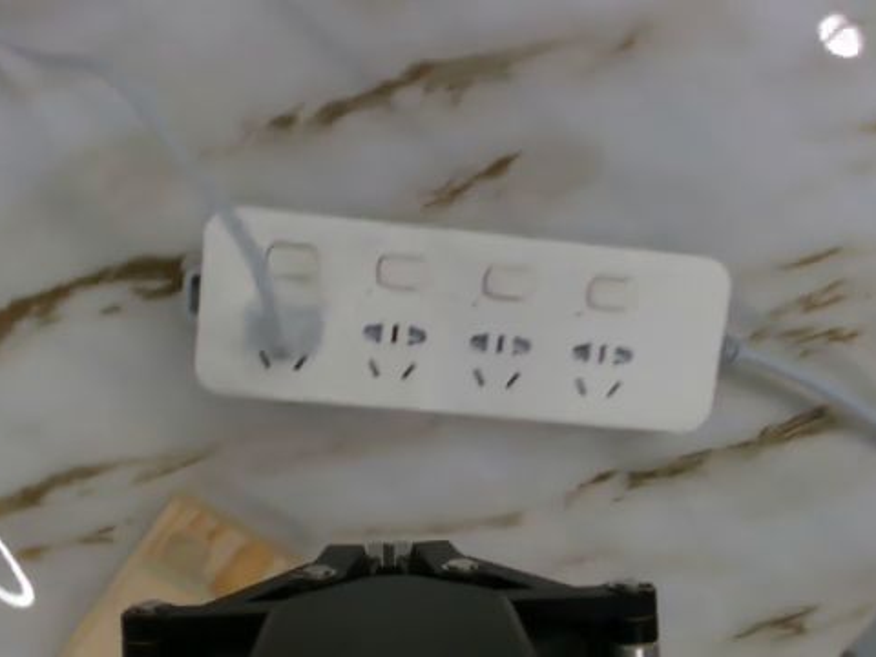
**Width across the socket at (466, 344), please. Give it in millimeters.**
72 millimeters

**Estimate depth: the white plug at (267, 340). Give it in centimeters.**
31.9 centimeters

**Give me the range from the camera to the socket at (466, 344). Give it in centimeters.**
32.4 centimeters

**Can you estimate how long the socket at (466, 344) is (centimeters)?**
20.8 centimeters

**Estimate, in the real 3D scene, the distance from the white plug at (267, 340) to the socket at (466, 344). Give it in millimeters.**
78 millimeters

